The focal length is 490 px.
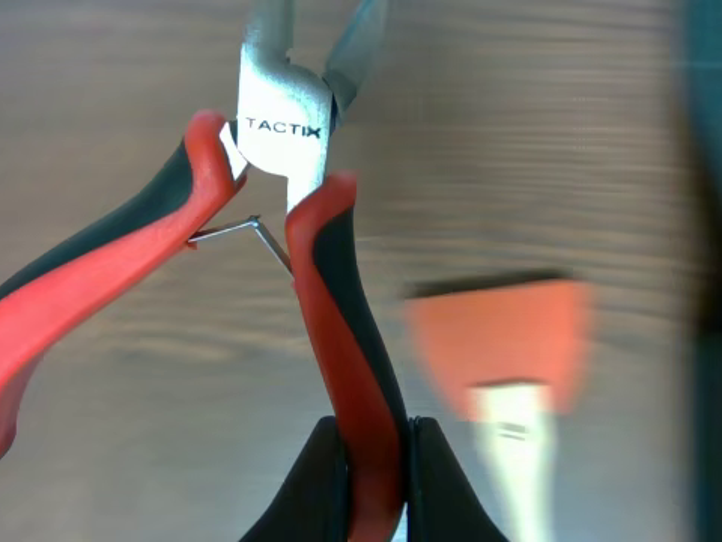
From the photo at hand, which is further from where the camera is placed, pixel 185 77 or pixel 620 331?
pixel 185 77

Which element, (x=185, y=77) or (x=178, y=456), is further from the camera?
(x=185, y=77)

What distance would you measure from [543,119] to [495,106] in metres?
0.031

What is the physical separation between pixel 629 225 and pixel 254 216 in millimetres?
230

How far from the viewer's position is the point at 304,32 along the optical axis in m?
0.322

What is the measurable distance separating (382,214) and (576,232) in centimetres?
11.8

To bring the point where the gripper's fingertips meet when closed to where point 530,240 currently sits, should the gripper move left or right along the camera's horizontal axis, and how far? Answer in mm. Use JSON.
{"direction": "right", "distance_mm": 99}

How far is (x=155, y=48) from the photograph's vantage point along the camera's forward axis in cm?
33.2

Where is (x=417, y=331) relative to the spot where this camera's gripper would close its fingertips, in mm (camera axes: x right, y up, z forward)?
(29, -1, 185)

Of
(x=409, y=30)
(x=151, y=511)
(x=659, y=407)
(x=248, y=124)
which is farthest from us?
(x=409, y=30)

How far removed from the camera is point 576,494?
270 millimetres

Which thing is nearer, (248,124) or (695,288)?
(248,124)

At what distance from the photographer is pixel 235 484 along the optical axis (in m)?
0.290

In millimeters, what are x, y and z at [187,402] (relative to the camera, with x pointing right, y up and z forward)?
(-105, -80, 299)

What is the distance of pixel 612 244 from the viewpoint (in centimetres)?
28.6

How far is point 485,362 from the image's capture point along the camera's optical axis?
273mm

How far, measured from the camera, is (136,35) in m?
0.335

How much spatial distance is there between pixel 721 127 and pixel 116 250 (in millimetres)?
344

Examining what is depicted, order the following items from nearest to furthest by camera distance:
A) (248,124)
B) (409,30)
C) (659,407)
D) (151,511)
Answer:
(248,124) < (659,407) < (151,511) < (409,30)

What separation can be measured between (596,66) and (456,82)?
0.290 ft

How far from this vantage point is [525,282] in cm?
28.8

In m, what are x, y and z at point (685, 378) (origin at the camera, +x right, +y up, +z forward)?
(0.187, -0.062, 0.271)

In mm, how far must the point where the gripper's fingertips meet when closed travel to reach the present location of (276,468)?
217

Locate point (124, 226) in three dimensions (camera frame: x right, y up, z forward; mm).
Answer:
(-36, 7, 76)

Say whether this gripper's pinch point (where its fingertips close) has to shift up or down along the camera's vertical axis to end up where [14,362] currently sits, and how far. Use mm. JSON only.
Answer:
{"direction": "up", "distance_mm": 19}

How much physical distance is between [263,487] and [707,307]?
0.281m

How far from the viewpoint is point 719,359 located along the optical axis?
27.0cm
